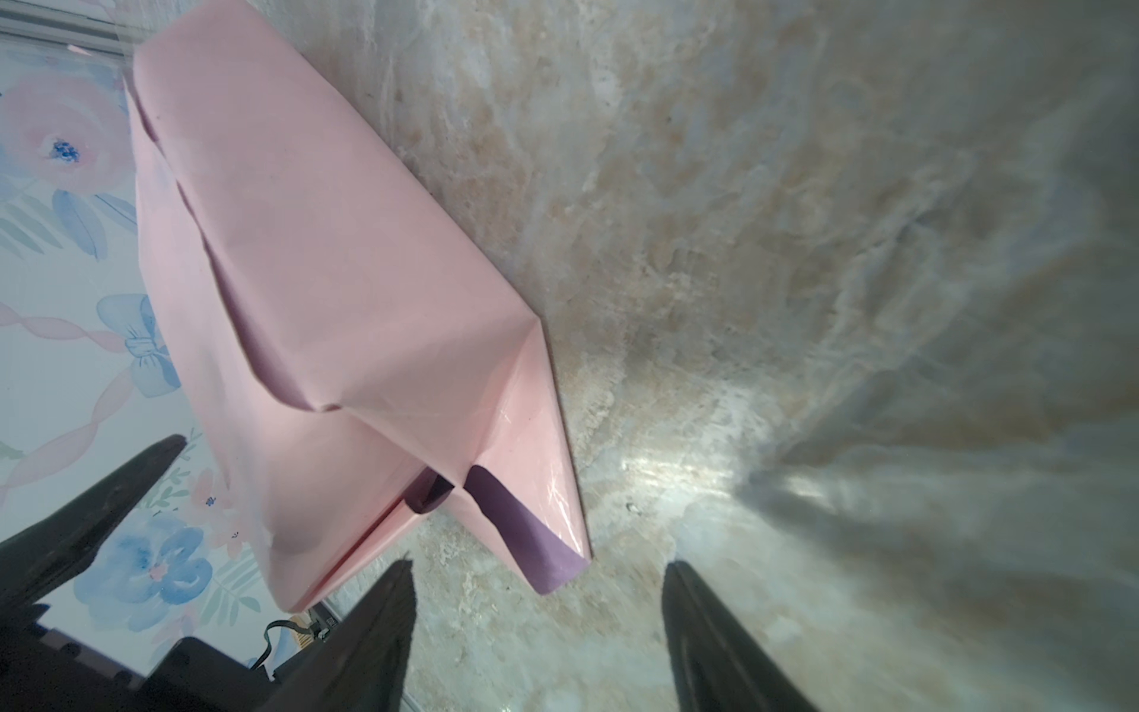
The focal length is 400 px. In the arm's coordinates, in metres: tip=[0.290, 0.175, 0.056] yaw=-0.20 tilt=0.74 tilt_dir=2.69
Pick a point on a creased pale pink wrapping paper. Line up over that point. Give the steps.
Creased pale pink wrapping paper: at (358, 345)
Spot straight below the gripper: (642, 492)
Gap right in the picture ≈ -0.055 m
Gap up in the picture ≈ 0.048 m
Picture right, in the arm's axes = (cos(yaw), sin(yaw)) = (cos(-0.20), sin(-0.20)) = (0.980, -0.199)
Picture up, in the arm's axes = (-sin(yaw), cos(yaw)) = (0.199, 0.980)
Move = gap right * picture right + gap up * picture up = -0.055 * (0.980, -0.199) + 0.048 * (0.199, 0.980) = (-0.044, 0.058) m
New position = tip + move = (0.290, 0.175) + (-0.044, 0.058) = (0.246, 0.233) m
Length of the move = sqrt((-0.044)^2 + 0.058^2) = 0.073 m
Lined up before the move (within 0.02 m)? 0.073 >= 0.02, so no
